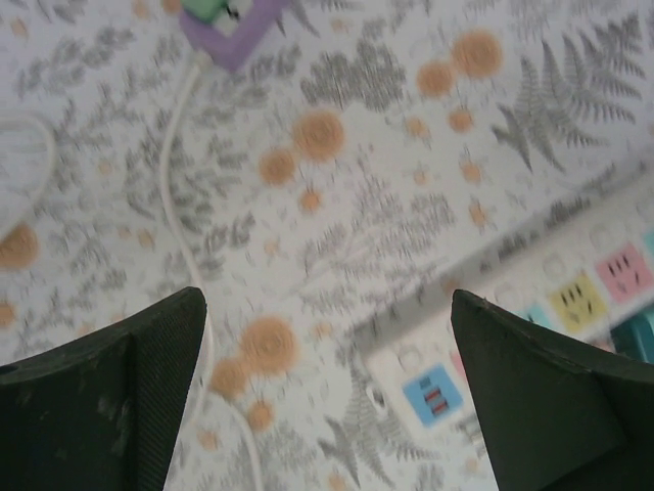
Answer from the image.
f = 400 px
Operator: If you traced a finger across the picture starting from its right side, would it hit the white power strip at 582,280 after the purple socket strip at 228,51?
Robot: no
Operator: Does nudging the purple socket strip at 228,51 on its left side, as the camera sees it, move it closer or farther, relative to the white power strip at 582,280?
Robot: closer
Operator: Suppose the wrist-camera picture is spun 180 degrees. Of the purple socket strip at 228,51 or the white power strip at 582,280, which ends up closer to the image's bottom?
Robot: the purple socket strip
Operator: Scanning the photo from top to bottom, which of the white power strip at 582,280 or the purple socket strip at 228,51 would you reach first?
Robot: the purple socket strip
